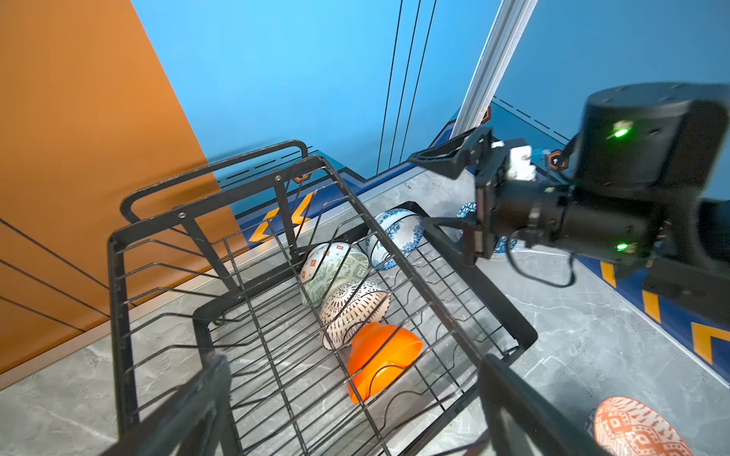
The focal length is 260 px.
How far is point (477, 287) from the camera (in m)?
0.435
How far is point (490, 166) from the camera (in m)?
0.247
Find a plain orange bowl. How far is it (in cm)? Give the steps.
Location: (396, 357)
Edges: (352, 379), (403, 329)
Size in the image = √((403 - 352)² + (379 - 329)²) = 71 px
Actual size ≈ 8.9 cm
Distance from the camera = focal length × actual size / size in the image = 260 × 8.9 / 71 = 32.6 cm
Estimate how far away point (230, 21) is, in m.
0.271
